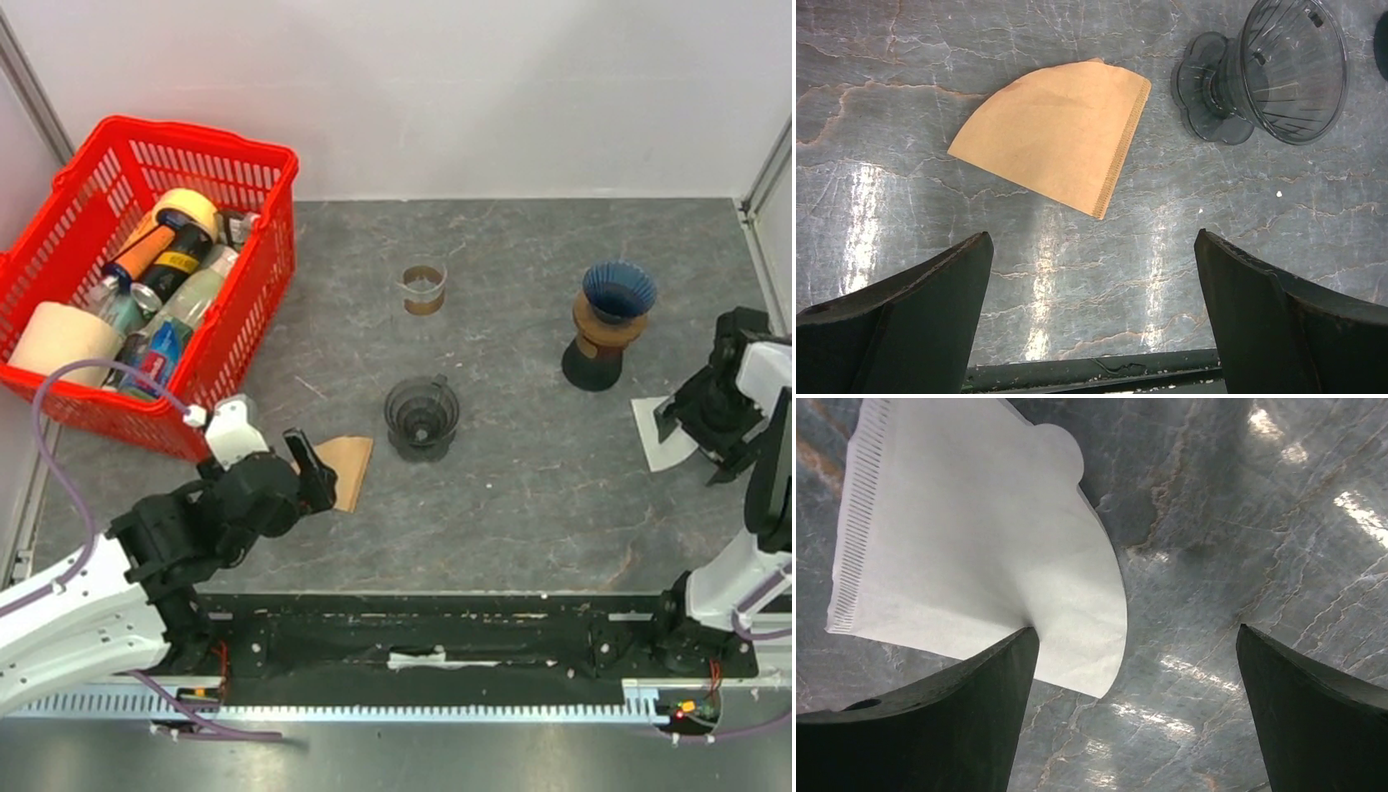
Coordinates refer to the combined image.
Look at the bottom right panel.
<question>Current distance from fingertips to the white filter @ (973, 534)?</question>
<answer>Approximately 7.2 centimetres.</answer>
